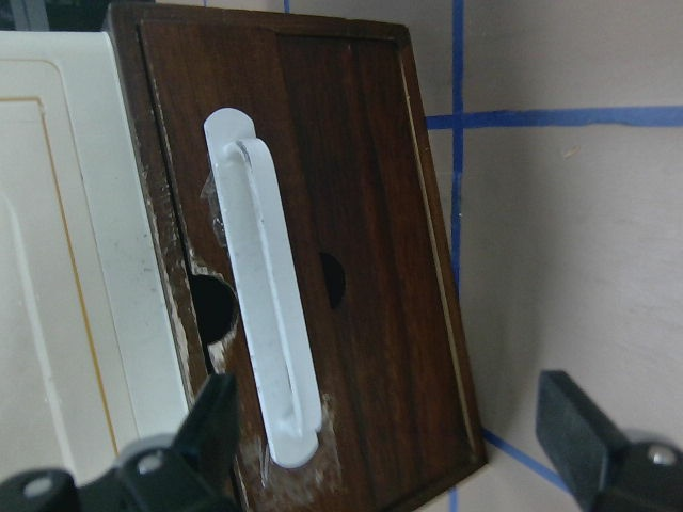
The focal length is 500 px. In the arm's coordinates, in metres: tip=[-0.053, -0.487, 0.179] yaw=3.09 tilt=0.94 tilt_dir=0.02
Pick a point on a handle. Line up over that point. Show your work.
Handle: pixel (242, 165)
Spot straight below the gripper: (659, 272)
Error right in the image ≈ -0.148 m
Error up in the image ≈ 0.055 m
Image right, in the arm's axes = (cos(yaw), sin(yaw)) = (cos(3.09), sin(3.09)) = (-0.999, 0.052)
Image up, in the arm's axes = (-sin(yaw), cos(yaw)) = (-0.052, -0.999)
Move = error right × image right + error up × image up = -0.148 × (-0.999, 0.052) + 0.055 × (-0.052, -0.999) = (0.145, -0.063) m
Target = tip + move = (-0.053, -0.487) + (0.145, -0.063) = (0.092, -0.550) m
Length of the move = √(0.145² + (-0.063)²) = 0.158 m
Lined up before the move (within 0.02 m)? 0.158 ≥ 0.02, so no
